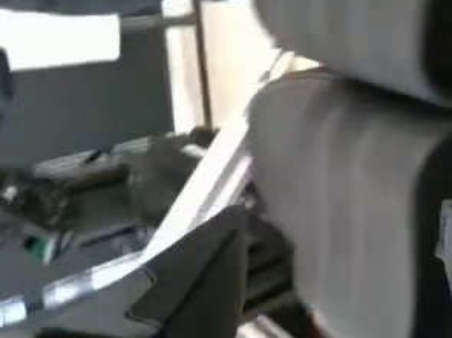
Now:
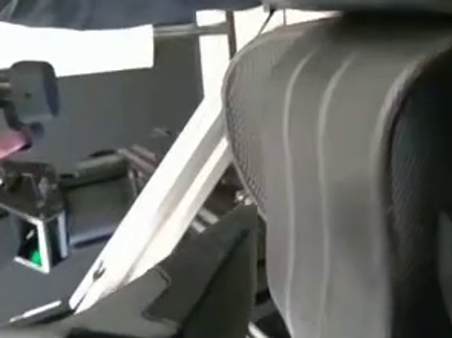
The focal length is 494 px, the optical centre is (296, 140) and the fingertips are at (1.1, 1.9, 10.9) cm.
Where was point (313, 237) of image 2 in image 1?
[344, 252]
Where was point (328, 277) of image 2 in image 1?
[358, 288]
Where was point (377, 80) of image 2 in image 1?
[401, 150]
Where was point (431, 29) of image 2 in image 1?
[439, 117]
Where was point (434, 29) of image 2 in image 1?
[442, 117]
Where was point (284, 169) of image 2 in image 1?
[316, 200]
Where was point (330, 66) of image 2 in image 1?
[358, 126]
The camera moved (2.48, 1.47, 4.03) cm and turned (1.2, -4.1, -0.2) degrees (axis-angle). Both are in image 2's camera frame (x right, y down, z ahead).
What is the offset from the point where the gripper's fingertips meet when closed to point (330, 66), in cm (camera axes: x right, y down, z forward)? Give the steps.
Match in image 1: (358, 126)
Lens distortion: small
Corrected for the turn = (358, 126) rotated by (-1.2, 4.1, 0.2) degrees = (394, 137)
Shift in y = 137 - 66 = 71 px
Pixels from centre = 137 - 140 = -3 px
Depth = (focal length * move down - pixels from centre * move ahead) / shift = (494 * 1.47 - (-3) * 4.03) / 71 = (726.18 - (-12.09)) / 71 = 738.27 / 71 = 10.4 cm
Right of the camera = (x - centre x) * depth / focal length = (330 - 296) * 10.4 / 494 = 0.7 cm
Down from the camera = (y - centre y) * depth / focal length = (66 - 140) * 10.4 / 494 = -1.6 cm
Offset = (right, down, depth) - fingertips = (0.7, -1.6, 10.4) - (1.1, 1.9, 10.9) = (-0.4, -3.5, -0.5) cm
If I closed now, would that point be between the fingertips? no
